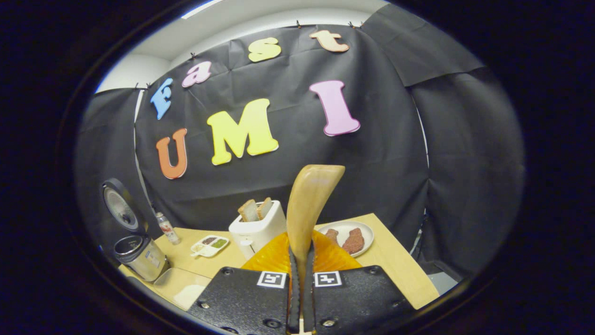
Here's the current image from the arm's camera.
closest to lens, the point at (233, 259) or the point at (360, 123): the point at (233, 259)
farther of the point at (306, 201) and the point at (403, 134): the point at (403, 134)
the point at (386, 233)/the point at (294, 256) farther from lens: the point at (386, 233)
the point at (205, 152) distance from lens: 27.7 inches
